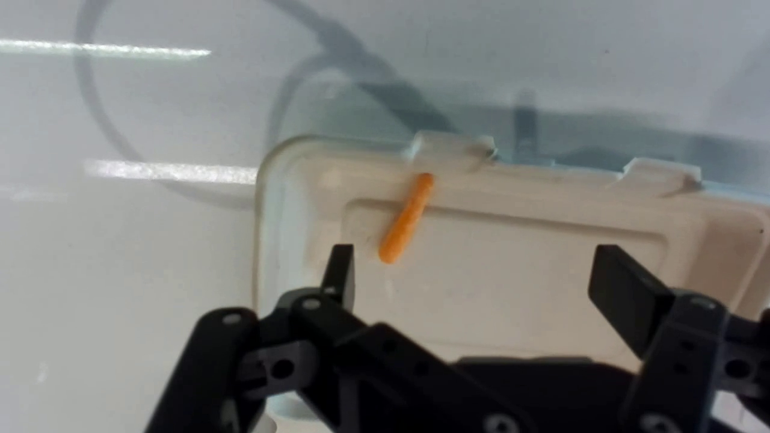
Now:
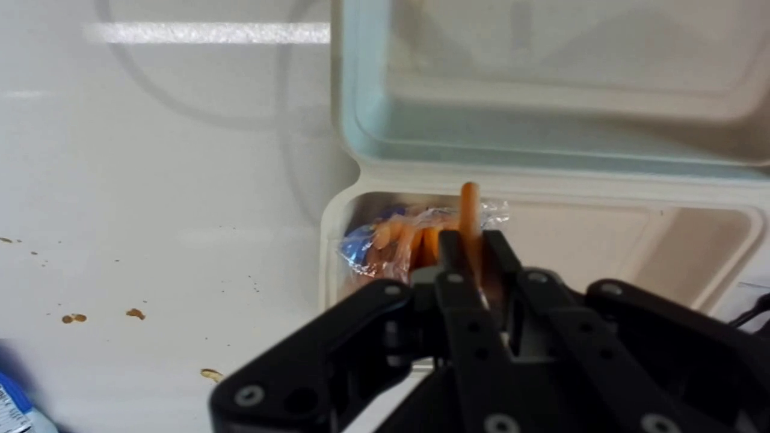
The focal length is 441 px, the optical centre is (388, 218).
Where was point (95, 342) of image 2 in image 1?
out of view
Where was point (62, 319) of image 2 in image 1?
out of view
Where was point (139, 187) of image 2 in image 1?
[76, 404]
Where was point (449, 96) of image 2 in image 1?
hidden
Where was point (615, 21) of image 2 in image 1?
[504, 301]
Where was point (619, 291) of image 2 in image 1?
on the gripper
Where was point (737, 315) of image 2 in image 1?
out of view
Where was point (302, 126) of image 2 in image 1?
hidden
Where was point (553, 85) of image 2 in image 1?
[457, 344]
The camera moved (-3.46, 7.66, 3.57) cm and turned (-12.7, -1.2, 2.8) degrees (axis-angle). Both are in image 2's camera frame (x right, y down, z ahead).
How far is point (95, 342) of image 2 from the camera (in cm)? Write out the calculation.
In image 1: out of view, so can't triangulate
Depth ≈ 34.2 cm
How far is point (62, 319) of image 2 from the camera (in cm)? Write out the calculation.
In image 1: out of view, so can't triangulate
Depth ≈ 32.3 cm
